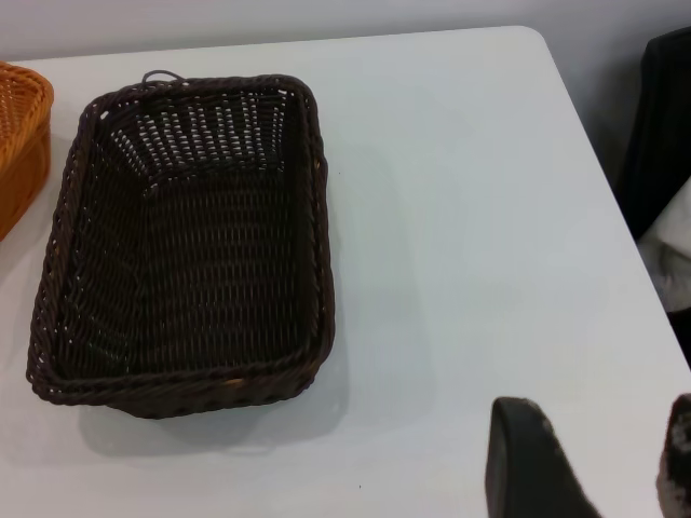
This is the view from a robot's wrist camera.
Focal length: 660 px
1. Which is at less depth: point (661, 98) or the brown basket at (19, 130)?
brown basket at (19, 130)
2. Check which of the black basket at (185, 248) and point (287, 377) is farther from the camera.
black basket at (185, 248)
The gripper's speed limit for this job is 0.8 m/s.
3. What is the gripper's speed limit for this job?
The speed limit is 0.8 m/s.
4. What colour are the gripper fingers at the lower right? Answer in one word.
Black
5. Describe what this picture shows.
An empty dark woven basket sits on a white table, with part of an orange-brown basket at the left edge and black gripper fingers at the lower right.
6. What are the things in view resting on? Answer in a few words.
A smooth white table
